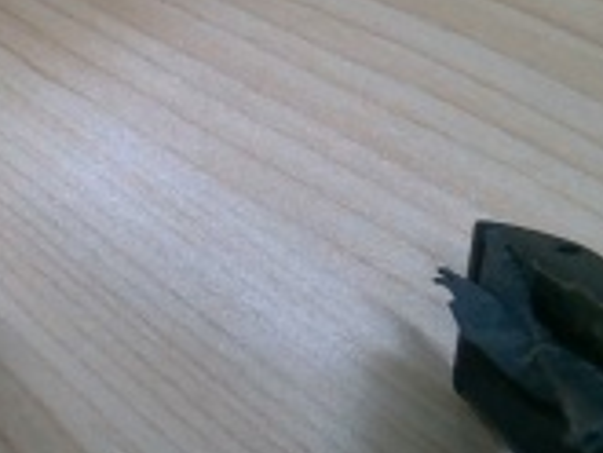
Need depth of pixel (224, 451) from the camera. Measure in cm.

10.2

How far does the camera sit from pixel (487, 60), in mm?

143

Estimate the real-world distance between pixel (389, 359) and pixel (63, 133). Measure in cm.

5.8

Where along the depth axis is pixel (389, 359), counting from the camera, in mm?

113

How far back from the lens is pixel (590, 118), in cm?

14.1

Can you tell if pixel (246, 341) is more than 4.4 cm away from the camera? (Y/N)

Y

